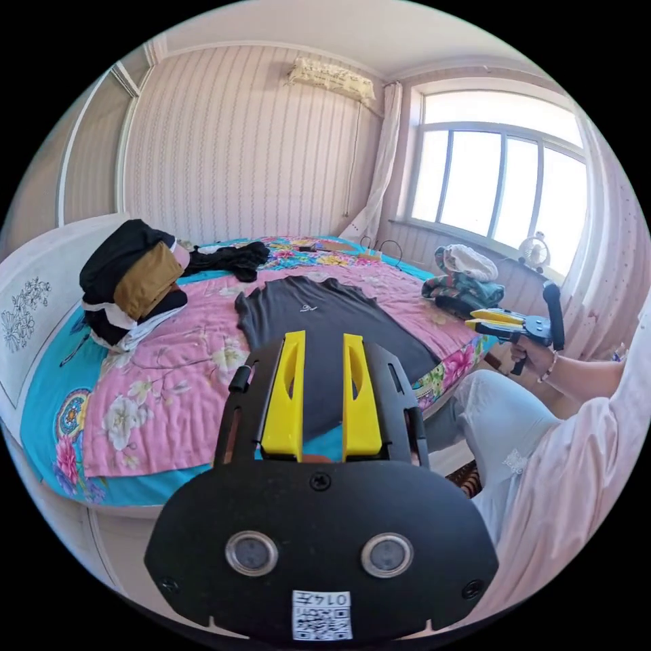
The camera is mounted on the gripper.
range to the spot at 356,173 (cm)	203.8
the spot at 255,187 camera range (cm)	166.7
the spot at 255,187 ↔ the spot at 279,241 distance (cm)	74.2
